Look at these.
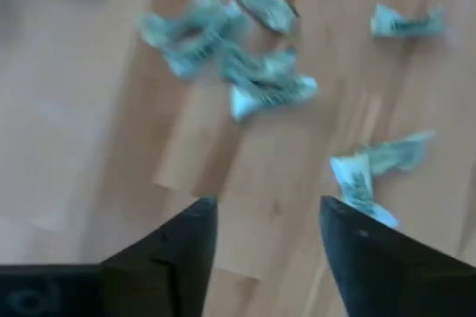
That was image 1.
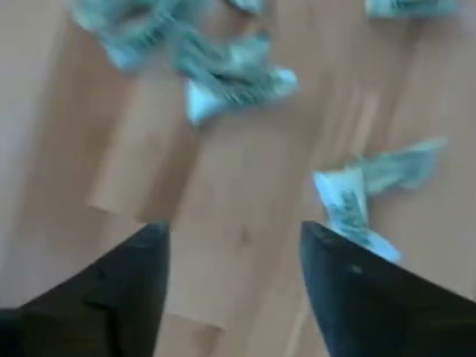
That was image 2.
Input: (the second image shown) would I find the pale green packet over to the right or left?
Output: Right
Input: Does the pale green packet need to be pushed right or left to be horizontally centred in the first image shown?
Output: Left
